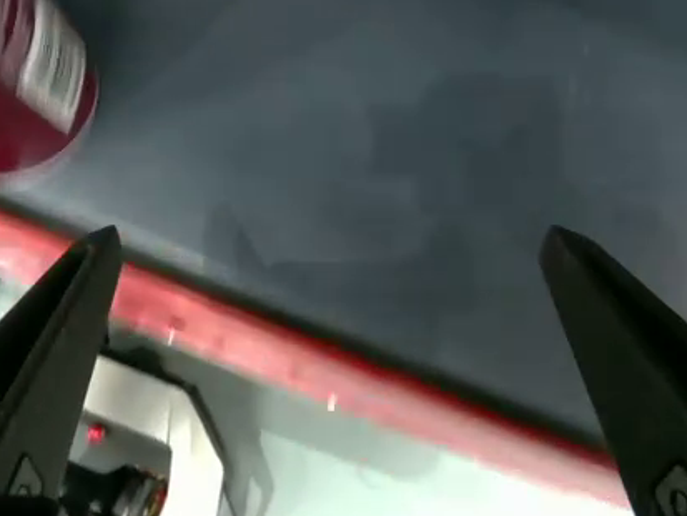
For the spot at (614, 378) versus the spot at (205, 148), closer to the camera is the spot at (614, 378).
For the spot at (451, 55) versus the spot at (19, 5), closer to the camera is the spot at (19, 5).
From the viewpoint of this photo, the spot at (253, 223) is seven inches away.
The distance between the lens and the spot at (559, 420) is eight inches.
